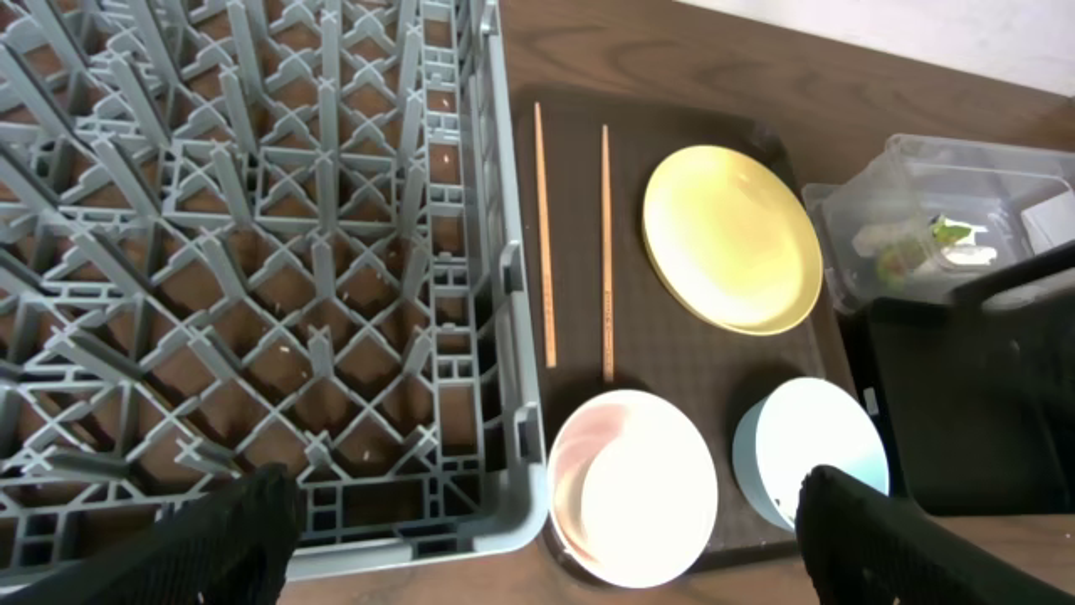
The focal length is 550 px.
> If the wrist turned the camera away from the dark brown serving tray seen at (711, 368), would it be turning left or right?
Left
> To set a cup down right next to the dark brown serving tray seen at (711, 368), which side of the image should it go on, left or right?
Right
